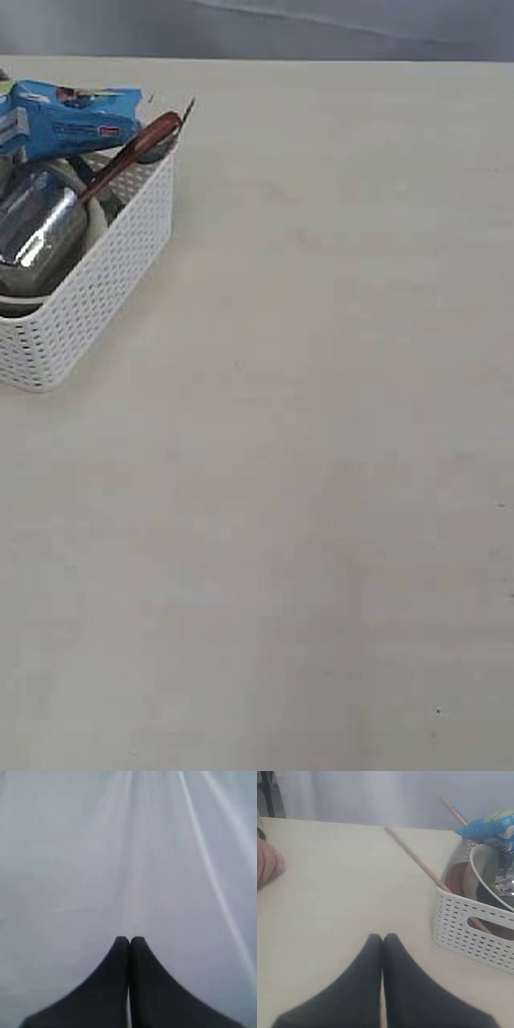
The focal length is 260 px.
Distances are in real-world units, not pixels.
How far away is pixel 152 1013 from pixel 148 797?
0.37 meters

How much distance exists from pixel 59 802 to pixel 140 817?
0.12 metres

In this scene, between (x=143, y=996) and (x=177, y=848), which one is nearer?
(x=143, y=996)

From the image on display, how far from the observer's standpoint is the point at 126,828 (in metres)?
0.38

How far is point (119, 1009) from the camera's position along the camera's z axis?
6.3cm

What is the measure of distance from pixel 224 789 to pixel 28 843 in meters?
0.30

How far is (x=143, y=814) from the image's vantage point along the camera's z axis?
0.38m

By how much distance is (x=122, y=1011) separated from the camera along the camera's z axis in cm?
6.3

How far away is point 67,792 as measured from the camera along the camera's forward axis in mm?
378

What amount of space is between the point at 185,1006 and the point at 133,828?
33.9 centimetres

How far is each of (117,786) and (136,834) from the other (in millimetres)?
81

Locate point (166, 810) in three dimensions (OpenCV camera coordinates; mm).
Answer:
(57, -132, 388)

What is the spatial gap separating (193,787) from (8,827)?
270 millimetres

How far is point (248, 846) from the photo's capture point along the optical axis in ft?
1.29

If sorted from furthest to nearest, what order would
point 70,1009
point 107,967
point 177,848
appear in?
point 177,848, point 107,967, point 70,1009

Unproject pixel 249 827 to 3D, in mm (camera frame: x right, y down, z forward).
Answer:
(180, -108, 396)

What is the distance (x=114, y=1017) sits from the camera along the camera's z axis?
58 millimetres

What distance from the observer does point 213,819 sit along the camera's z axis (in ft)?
1.29

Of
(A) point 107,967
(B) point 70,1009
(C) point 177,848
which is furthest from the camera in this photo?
(C) point 177,848

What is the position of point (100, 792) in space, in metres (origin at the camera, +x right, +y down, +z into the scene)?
(-0.042, -0.159, 0.388)

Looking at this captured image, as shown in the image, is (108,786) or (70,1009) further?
(108,786)

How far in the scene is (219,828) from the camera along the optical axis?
39.2cm

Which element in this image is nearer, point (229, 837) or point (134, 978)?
point (134, 978)
